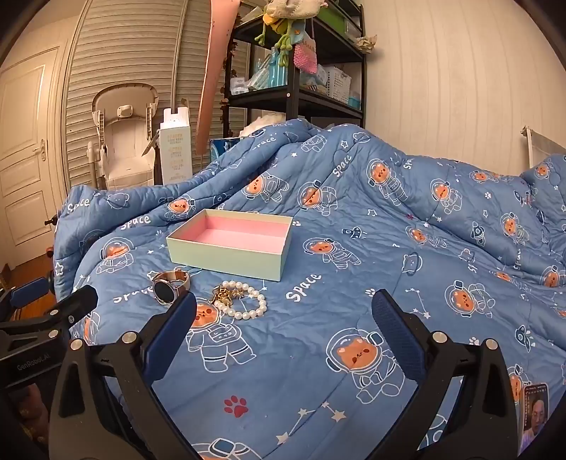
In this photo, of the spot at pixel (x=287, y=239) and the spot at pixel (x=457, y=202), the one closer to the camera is the spot at pixel (x=287, y=239).
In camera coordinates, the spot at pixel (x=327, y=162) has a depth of 20.9 in.
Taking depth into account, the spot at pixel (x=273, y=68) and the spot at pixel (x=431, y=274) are 40.4 in apart.
